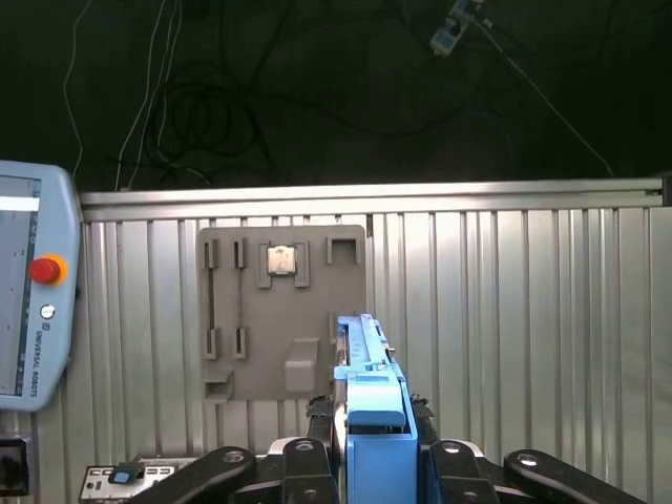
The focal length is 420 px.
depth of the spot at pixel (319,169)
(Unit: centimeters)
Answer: From where the picture was taken, the spot at pixel (319,169) is about 136.6 centimeters away.
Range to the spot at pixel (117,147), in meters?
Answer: From where the picture was taken, the spot at pixel (117,147) is about 1.362 meters away.
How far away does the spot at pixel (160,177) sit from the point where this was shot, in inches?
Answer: The distance between the lens and the spot at pixel (160,177) is 53.5 inches.
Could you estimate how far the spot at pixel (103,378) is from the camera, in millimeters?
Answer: The z-distance from the camera to the spot at pixel (103,378) is 528 millimeters.
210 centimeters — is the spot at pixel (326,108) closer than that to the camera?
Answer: yes
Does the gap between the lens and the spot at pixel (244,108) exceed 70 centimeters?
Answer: yes
